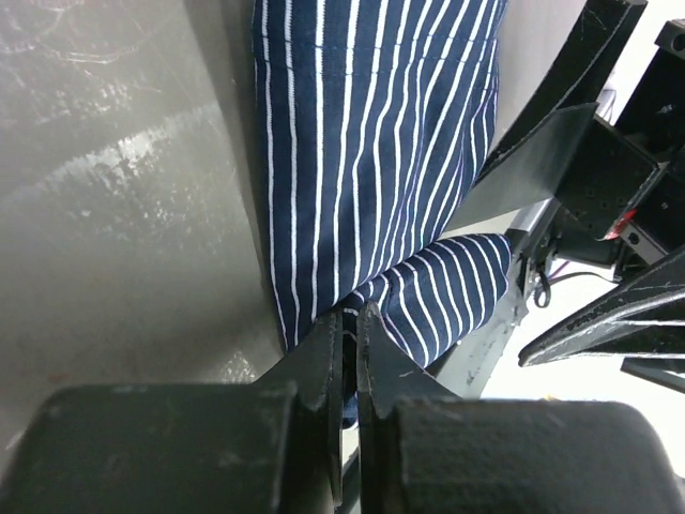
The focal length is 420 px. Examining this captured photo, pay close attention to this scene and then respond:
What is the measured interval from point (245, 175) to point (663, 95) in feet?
0.61

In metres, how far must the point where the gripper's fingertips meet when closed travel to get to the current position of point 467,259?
0.05

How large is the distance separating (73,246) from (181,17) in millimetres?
52

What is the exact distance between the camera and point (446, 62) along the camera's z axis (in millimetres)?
128

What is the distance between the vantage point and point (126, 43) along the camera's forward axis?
0.261ft

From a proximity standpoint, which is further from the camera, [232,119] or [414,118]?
[414,118]

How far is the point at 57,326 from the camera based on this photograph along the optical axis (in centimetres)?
8.3

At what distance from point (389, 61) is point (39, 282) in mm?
94

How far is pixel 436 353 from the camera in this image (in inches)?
6.34

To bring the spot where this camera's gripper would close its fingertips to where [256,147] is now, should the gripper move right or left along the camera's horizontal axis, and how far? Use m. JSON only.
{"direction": "left", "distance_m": 0.025}

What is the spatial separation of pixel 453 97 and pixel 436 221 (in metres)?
0.04

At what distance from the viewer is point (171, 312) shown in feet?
0.34

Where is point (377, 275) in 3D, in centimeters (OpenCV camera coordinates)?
(1.0, 0.6, 14.6)

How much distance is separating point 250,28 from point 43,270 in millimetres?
71

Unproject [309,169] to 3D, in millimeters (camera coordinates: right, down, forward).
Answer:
(-10, -23, 111)

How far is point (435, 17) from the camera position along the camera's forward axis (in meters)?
0.11

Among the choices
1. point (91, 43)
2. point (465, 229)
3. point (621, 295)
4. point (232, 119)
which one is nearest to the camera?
point (91, 43)

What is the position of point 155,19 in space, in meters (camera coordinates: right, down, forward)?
(-0.038, -0.048, 0.083)

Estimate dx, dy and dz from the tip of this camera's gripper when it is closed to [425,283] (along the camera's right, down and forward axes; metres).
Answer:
(0.027, -0.010, 0.005)

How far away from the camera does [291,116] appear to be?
0.339ft

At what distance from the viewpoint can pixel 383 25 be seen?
0.10 metres

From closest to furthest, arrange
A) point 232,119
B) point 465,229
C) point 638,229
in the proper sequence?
point 232,119 → point 638,229 → point 465,229

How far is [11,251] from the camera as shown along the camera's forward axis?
0.242 ft

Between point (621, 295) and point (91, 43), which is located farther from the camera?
point (621, 295)

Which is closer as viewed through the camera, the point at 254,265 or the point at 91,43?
the point at 91,43

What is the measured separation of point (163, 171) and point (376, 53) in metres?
0.06

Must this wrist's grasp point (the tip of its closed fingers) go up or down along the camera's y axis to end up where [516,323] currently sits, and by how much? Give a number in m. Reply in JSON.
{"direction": "down", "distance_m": 0.048}
